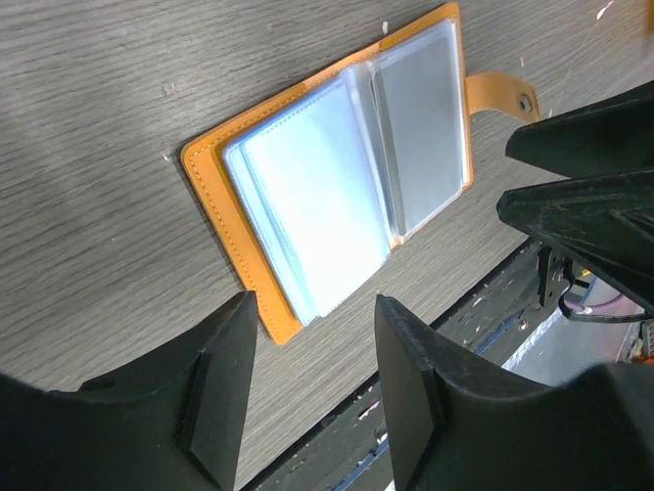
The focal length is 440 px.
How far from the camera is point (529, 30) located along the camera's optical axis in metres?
0.272

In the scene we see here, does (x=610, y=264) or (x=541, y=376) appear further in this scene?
(x=541, y=376)

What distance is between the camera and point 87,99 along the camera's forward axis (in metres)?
0.130

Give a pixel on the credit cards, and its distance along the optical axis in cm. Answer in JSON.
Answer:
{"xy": [318, 205], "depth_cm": 19.2}

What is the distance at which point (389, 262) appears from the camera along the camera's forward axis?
0.252 m

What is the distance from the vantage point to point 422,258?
0.273 meters

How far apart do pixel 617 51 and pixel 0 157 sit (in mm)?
435

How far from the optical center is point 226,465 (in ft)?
0.329

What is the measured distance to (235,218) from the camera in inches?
6.78

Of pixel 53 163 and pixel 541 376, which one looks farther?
pixel 541 376

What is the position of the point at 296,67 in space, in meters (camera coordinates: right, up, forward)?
(-0.012, 0.070, 0.173)

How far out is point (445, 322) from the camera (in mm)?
318

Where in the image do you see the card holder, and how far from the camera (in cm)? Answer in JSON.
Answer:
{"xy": [214, 199], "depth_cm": 16.4}

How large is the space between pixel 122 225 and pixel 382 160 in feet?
0.385

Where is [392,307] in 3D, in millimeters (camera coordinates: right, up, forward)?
(19, -17, 125)

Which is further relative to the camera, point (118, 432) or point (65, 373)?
point (65, 373)

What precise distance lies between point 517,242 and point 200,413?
1.078 ft

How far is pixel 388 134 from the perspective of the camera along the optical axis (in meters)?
0.205

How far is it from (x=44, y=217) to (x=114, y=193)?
0.022 m
